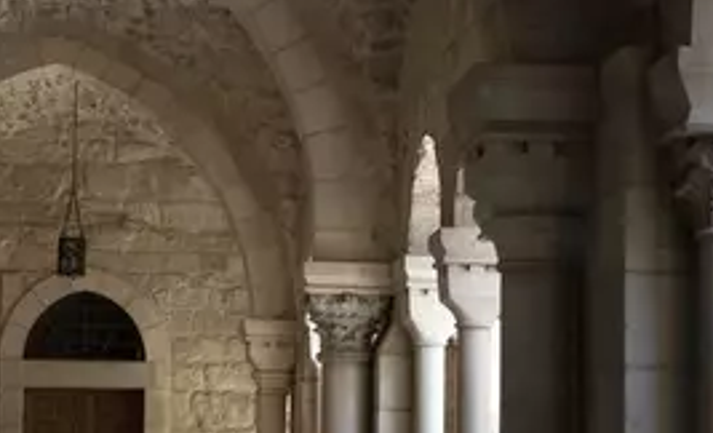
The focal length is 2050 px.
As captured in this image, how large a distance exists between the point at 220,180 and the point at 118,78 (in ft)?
2.66

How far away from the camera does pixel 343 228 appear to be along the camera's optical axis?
8.80 m

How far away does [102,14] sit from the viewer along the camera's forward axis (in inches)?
429

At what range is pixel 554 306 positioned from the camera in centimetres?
515

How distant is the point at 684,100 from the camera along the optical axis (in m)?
4.57

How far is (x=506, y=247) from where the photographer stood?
5.14 m

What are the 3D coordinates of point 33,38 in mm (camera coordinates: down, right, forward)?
(-964, -1753, 11064)

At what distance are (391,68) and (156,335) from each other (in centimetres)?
600

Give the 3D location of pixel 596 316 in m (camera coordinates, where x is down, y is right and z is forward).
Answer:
(0.24, 0.58, 4.98)

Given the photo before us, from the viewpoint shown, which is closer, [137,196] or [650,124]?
[650,124]

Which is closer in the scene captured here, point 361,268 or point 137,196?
point 361,268

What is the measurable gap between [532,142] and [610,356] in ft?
1.91

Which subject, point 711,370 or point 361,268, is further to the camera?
point 361,268

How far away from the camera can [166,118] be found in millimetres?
11067

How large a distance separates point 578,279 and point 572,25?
24.8 inches

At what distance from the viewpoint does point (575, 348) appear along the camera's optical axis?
17.0 ft

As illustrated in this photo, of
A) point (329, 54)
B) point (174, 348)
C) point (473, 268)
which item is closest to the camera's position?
point (473, 268)

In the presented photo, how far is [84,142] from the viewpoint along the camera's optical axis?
1410 centimetres

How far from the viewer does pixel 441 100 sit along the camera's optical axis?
7396 millimetres

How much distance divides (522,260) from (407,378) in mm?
3952

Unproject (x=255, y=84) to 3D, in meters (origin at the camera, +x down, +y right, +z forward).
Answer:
(-0.70, -0.53, 10.78)

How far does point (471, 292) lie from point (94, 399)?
7.37 m

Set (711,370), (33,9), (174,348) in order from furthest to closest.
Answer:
(174,348), (33,9), (711,370)
